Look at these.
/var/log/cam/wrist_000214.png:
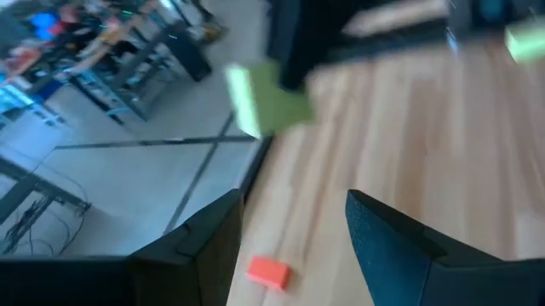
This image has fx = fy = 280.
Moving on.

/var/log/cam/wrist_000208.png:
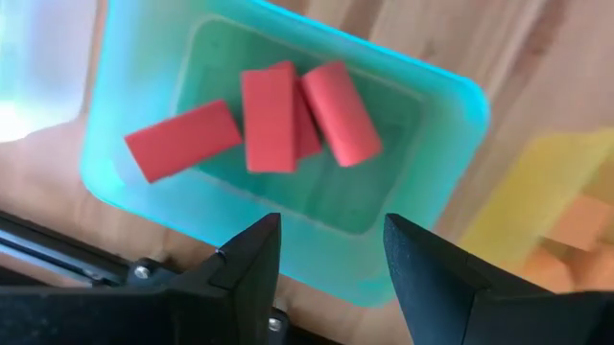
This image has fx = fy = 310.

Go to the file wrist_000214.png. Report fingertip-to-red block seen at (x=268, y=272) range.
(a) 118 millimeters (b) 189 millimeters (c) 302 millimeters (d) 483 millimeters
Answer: (c)
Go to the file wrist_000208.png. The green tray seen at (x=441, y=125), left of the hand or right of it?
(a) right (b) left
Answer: (a)
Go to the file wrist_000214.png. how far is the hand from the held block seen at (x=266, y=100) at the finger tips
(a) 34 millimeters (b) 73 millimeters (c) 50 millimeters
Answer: (c)
